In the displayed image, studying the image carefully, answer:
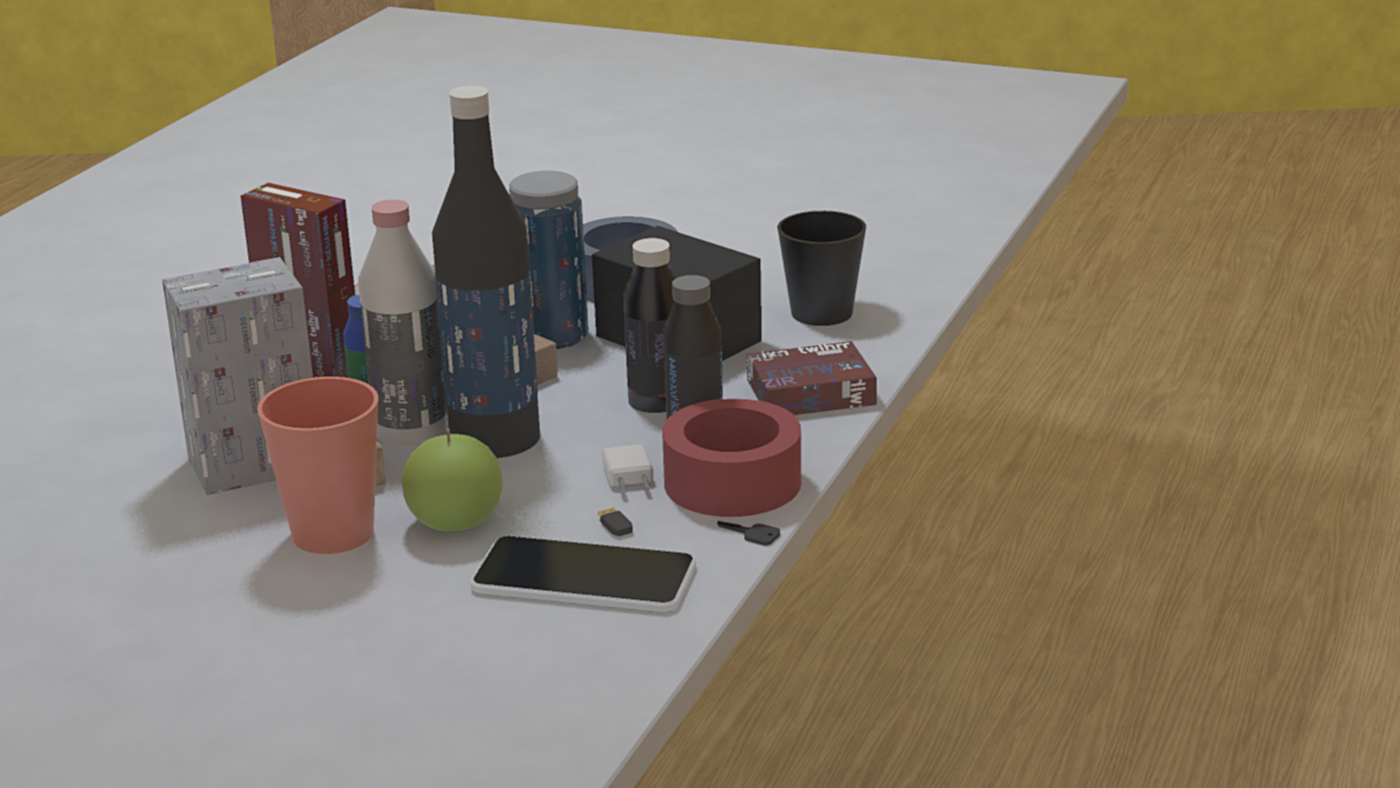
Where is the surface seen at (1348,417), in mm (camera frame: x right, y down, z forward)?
(1002, 36, 3341)

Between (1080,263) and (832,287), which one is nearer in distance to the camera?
(832,287)

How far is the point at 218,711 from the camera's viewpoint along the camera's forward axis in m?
1.455

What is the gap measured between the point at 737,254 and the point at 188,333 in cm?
51.0

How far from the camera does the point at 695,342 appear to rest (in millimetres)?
1737

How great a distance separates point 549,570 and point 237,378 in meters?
0.307

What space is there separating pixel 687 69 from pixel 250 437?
1.110m

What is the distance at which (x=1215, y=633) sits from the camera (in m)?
2.805

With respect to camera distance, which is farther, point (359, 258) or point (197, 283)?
point (359, 258)

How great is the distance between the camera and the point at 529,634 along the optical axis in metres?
1.531

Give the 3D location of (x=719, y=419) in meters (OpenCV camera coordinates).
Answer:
(0.016, 0.021, 1.739)

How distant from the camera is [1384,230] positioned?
401.2cm

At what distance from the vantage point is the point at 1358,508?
308.7cm

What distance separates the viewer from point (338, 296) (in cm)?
186.8

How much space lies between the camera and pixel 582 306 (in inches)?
76.79

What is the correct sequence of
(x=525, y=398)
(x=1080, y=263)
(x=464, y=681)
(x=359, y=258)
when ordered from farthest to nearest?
(x=1080, y=263)
(x=359, y=258)
(x=525, y=398)
(x=464, y=681)

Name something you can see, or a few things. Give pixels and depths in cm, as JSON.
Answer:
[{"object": "key", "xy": [754, 532], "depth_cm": 164.4}]

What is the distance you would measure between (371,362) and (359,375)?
70mm
